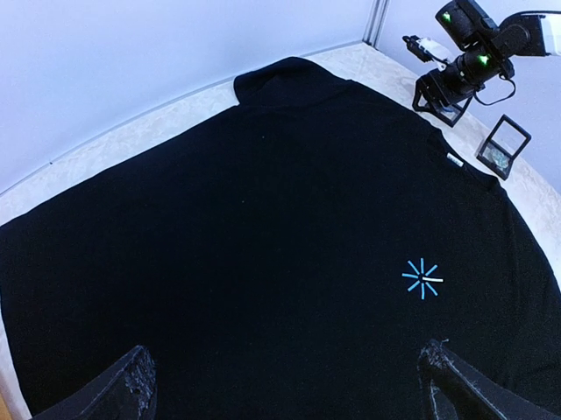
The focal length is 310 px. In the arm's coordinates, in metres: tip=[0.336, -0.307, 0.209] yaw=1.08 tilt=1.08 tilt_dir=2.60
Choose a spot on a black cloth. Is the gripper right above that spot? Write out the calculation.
Black cloth: pixel (246, 249)
Spot straight below the gripper: (266, 389)
Error right in the image ≈ -0.021 m
Error up in the image ≈ 0.147 m
Image right, in the arm's axes = (cos(yaw), sin(yaw)) = (cos(1.08), sin(1.08)) = (0.471, 0.882)
Image up, in the arm's axes = (-sin(yaw), cos(yaw)) = (-0.882, 0.471)
Move = error right × image right + error up × image up = -0.021 × (0.471, 0.882) + 0.147 × (-0.882, 0.471) = (-0.140, 0.051) m
Target = tip + move = (0.336, -0.307) + (-0.140, 0.051) = (0.196, -0.256) m
Distance to move = √((-0.140)² + 0.051²) = 0.149 m
Lined up (within 0.02 m)? 0.149 ≥ 0.02, so no
